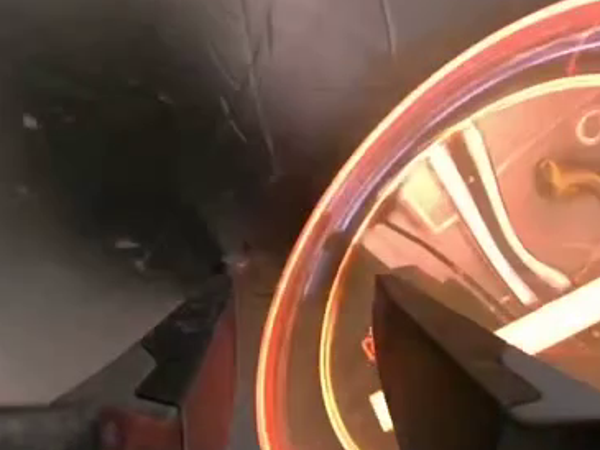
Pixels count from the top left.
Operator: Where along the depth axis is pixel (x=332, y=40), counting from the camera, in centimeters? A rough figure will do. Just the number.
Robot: 11
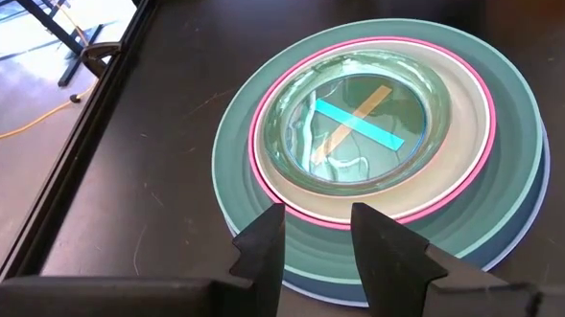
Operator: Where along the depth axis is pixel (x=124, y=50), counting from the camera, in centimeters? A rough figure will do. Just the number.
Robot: 52
